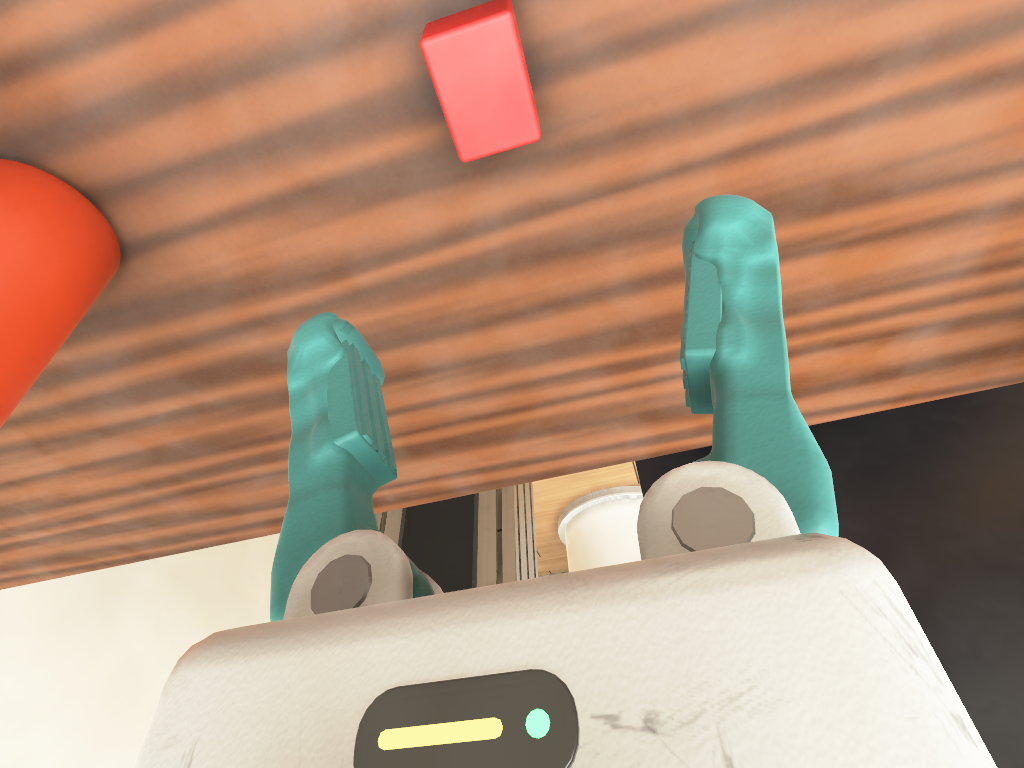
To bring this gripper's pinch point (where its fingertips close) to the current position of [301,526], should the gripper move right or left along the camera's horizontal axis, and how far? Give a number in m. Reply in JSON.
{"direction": "left", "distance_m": 0.035}

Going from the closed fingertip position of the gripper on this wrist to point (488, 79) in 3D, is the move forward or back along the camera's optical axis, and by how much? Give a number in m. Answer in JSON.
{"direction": "forward", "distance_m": 0.049}

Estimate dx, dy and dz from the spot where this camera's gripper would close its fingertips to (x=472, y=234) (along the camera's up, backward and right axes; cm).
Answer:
(4.6, -11.3, -1.9)

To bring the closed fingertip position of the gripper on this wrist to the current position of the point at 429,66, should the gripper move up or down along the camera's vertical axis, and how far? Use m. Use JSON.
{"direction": "up", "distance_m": 0.080}

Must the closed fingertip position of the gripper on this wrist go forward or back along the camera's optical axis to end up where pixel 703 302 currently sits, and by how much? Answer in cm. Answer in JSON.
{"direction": "back", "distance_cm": 3.2}

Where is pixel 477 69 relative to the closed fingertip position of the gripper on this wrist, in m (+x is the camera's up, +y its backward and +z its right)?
(0.079, -0.047, -0.012)

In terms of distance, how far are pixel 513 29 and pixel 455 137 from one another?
37mm

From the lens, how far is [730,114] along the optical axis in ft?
0.660

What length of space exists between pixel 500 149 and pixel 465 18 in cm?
3.9

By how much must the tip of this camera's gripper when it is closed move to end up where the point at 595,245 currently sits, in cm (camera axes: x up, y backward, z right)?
(4.2, -11.9, 3.7)

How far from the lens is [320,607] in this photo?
0.072m

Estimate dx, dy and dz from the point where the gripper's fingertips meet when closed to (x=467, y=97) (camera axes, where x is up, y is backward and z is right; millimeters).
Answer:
(74, -53, -16)

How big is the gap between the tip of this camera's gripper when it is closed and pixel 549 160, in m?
0.115

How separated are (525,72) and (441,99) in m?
0.028

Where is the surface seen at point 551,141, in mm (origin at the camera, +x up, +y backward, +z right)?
(94, -207, 15)

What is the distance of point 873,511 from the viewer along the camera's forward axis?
0.431 meters

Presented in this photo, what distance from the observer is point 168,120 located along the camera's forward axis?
7.78 inches

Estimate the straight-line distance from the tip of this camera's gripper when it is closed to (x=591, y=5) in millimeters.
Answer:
120

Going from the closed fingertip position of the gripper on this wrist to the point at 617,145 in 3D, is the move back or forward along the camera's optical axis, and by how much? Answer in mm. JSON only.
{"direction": "forward", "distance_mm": 87}

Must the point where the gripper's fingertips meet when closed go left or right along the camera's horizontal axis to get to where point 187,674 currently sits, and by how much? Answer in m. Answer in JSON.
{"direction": "left", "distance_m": 0.034}
